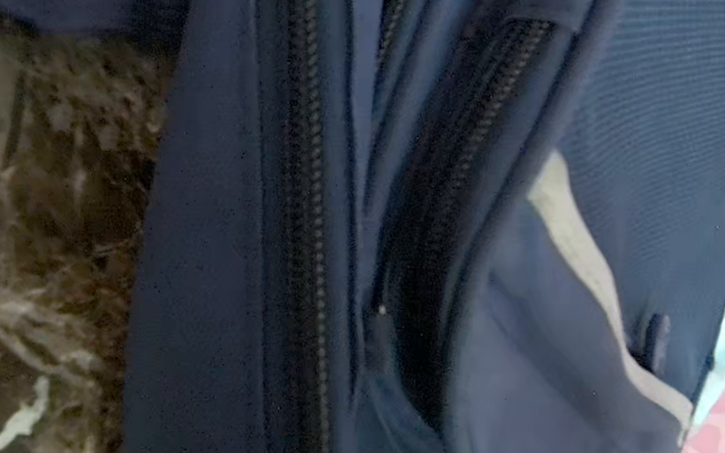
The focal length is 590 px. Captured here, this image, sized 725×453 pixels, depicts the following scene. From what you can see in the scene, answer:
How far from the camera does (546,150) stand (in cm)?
11.1

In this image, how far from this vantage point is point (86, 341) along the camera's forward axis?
0.118 meters

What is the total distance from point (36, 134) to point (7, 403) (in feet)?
0.162

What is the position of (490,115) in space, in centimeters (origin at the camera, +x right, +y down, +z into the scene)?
(2.1, -1.9, 11.1)

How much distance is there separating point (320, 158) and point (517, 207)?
0.042 metres

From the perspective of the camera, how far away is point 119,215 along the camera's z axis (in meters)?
0.119

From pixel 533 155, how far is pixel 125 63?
8.0 cm

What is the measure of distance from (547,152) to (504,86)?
0.51 inches

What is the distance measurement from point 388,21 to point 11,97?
6.9cm

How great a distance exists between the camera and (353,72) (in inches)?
3.46

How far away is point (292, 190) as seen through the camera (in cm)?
8.9

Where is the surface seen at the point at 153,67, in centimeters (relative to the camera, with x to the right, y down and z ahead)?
(-4.5, -3.2, 12.0)

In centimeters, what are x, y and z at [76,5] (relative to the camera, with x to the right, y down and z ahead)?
(-5.3, -3.8, 10.0)

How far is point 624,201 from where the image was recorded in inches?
7.15

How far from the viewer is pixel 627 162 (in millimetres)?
171

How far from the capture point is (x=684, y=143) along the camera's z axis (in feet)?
0.670

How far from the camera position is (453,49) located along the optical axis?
11.6 centimetres

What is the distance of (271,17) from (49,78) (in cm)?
4.7
